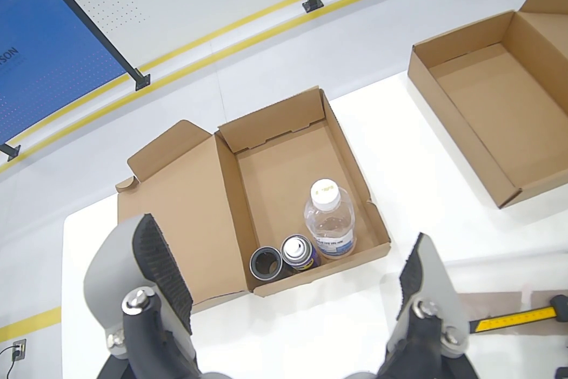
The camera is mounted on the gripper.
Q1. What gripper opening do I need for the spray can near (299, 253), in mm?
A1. 42

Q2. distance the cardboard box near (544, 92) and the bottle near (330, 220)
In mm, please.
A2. 498

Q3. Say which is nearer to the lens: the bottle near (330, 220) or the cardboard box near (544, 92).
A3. bottle

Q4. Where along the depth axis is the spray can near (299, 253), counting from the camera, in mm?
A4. 339

